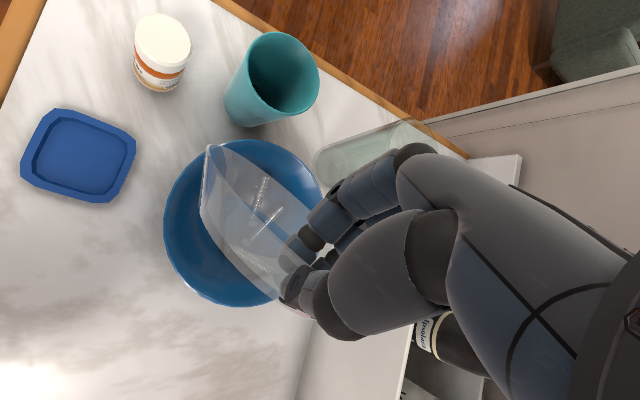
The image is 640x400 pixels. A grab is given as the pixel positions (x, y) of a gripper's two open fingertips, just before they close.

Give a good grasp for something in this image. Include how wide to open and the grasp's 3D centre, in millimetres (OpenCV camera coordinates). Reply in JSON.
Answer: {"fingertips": [[119, 37], [199, 71]], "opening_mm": 62, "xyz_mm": [-134, -123, 261]}

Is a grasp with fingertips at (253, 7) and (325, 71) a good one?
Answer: No

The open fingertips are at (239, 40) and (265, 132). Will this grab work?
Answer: Yes

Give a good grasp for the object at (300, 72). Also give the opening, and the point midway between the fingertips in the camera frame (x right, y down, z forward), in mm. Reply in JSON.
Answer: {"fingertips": [[238, 40], [299, 125]], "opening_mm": 90, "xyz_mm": [-46, -107, 286]}

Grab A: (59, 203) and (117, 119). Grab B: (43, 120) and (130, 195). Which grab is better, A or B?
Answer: A

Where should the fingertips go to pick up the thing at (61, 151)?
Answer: [[84, 209], [88, 106]]

